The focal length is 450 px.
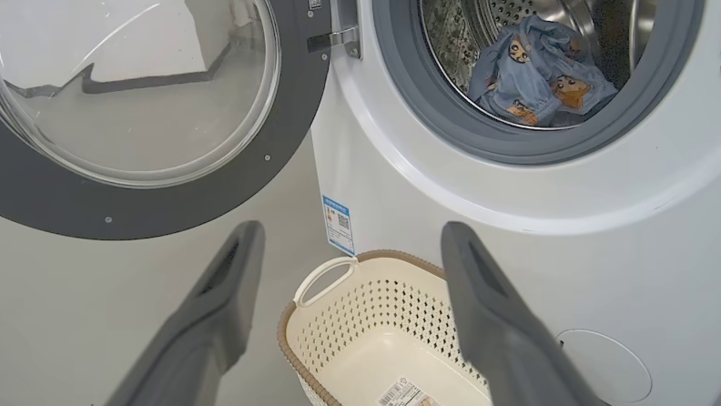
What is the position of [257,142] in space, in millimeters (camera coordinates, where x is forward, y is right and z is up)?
(522, -124, 72)

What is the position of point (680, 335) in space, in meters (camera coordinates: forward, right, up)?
(0.434, 0.294, -0.122)

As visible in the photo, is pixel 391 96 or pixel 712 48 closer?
pixel 712 48

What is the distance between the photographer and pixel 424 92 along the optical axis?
1.747 ft

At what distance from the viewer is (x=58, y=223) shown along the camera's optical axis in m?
0.444

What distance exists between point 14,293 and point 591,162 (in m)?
0.939

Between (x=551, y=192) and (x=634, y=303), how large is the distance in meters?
0.129

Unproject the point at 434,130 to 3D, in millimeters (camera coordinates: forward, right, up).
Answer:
(538, 87, 87)

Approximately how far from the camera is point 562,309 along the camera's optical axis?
517 millimetres

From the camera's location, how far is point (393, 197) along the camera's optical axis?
24.50 inches

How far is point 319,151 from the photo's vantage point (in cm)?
69.1

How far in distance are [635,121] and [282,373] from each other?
20.15 inches

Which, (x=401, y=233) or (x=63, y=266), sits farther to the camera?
(x=63, y=266)

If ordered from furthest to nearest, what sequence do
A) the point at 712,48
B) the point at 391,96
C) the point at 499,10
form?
1. the point at 499,10
2. the point at 391,96
3. the point at 712,48

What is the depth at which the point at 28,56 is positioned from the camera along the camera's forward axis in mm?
338

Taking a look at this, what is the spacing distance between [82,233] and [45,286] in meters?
0.451

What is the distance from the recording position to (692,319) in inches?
16.47

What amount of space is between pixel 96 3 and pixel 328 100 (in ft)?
1.051

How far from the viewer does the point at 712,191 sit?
0.354 meters

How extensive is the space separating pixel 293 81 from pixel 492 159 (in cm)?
24.4

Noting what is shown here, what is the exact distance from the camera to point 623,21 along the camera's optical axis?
62.8cm

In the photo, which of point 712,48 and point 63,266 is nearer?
point 712,48

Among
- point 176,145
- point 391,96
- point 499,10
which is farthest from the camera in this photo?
point 499,10
